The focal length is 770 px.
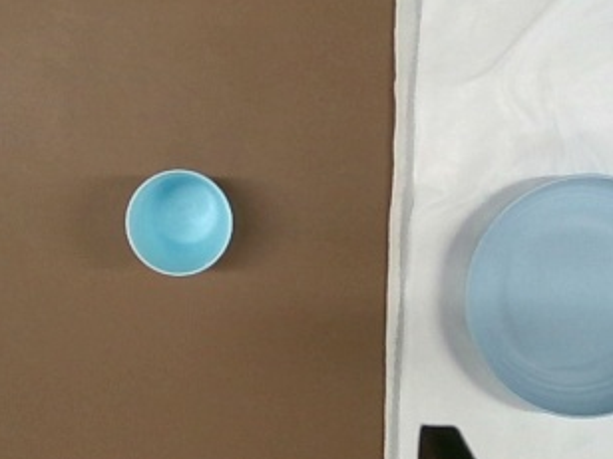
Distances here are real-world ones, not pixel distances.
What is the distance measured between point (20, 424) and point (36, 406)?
0.020m

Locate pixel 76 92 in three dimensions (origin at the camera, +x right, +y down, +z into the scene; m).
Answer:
(-0.188, -0.113, 0.613)

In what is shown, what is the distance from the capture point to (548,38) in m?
0.638

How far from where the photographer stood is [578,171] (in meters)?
0.652

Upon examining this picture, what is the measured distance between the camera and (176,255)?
24.40 inches

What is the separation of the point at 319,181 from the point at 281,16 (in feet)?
0.455

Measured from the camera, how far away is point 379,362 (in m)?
0.660

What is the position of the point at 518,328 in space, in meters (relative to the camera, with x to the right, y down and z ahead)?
(0.172, 0.080, 0.656)

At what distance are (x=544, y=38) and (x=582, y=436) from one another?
0.334m

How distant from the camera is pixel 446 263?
65.3 centimetres

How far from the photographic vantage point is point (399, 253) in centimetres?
64.9

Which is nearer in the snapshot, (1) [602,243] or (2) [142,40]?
(2) [142,40]

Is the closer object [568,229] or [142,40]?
[142,40]

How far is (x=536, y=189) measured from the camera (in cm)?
64.1

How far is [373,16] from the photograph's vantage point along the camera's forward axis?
2.058 feet

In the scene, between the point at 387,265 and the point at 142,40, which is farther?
the point at 387,265

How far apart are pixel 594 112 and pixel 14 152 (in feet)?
1.564

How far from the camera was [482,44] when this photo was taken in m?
0.635

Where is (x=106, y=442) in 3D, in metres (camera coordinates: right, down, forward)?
(-0.168, 0.178, 0.647)

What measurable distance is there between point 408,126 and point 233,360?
242 millimetres

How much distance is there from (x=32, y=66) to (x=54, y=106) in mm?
37
